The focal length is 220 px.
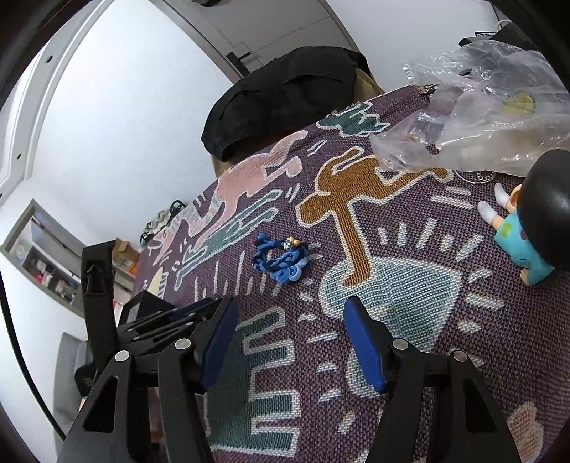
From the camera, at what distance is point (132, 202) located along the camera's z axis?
172.6 cm

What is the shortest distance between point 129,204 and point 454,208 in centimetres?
236.9

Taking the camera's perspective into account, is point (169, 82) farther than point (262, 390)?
Yes

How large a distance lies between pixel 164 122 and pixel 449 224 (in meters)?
1.817

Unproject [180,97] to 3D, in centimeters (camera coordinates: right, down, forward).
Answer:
(-77.3, -106.5, 117.2)

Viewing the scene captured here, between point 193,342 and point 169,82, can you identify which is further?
point 169,82

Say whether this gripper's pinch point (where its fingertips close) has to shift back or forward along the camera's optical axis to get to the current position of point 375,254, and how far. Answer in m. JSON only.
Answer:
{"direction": "forward", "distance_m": 0.042}

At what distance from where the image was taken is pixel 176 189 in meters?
1.731

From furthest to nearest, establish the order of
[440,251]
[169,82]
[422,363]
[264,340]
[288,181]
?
[169,82] > [288,181] > [264,340] > [440,251] > [422,363]

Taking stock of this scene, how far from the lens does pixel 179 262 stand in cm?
38.1

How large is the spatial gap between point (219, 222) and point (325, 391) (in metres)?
0.312

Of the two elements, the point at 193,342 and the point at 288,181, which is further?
the point at 288,181

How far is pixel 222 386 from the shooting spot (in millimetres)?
176

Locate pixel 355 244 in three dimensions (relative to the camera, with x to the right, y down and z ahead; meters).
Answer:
(0.059, -0.001, 0.189)

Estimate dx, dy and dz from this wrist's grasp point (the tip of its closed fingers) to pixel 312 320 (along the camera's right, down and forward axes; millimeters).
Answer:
(19, 24, 42)

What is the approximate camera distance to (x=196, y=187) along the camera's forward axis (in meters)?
1.756

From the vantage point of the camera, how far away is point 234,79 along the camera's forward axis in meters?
1.147

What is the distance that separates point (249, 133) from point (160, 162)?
146.0cm

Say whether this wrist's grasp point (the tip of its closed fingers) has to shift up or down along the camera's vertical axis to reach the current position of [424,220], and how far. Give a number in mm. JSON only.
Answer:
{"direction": "up", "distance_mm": 57}

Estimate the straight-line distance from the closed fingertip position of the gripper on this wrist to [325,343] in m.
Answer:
0.052

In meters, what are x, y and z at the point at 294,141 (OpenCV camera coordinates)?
(0.011, -0.180, 0.351)

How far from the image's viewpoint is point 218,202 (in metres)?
0.411

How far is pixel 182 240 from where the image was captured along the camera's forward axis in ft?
1.433

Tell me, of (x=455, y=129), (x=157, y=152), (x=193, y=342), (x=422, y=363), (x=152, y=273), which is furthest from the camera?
(x=157, y=152)

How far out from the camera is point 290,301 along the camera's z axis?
19.4 cm

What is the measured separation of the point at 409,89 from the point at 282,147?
254 mm

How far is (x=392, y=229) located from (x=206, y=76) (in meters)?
1.613
